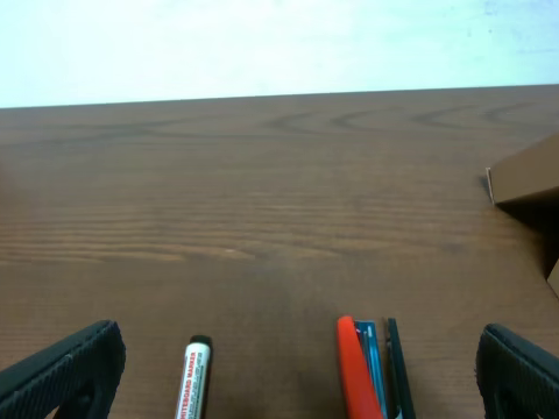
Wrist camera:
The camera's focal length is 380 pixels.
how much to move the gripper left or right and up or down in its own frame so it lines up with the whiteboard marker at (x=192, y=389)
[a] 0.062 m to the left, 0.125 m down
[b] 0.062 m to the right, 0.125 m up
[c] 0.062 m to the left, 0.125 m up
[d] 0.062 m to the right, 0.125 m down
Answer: a
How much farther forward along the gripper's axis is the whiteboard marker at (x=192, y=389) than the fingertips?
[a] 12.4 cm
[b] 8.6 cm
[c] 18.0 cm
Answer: b
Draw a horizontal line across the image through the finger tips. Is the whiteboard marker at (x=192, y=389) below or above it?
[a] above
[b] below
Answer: b
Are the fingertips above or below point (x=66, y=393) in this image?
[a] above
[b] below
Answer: a
